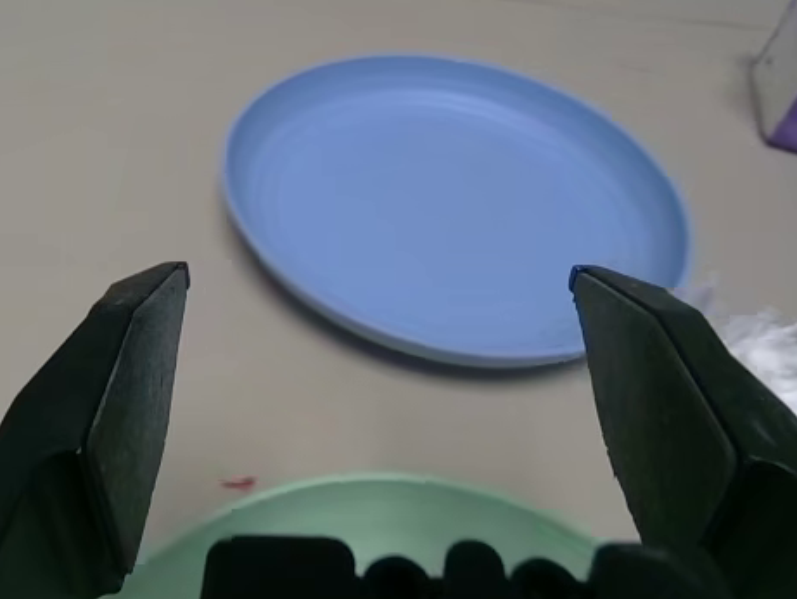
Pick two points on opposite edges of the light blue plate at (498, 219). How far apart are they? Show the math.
Real size ~ 18.0 cm
Edge pixels: (222, 174), (686, 251)
Apparent size = sqrt((686 - 222)**2 + (251 - 174)**2) = 470 px
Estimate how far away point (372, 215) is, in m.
0.282
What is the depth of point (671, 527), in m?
0.081
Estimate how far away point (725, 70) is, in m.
0.414
